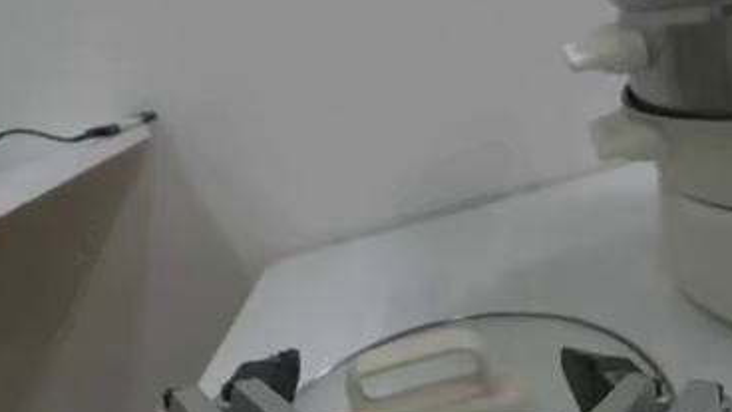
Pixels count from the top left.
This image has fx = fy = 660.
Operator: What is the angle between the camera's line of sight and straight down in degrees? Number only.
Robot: 74
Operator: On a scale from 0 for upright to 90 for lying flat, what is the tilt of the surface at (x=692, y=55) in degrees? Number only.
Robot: 1
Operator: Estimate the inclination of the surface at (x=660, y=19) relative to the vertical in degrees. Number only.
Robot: 1
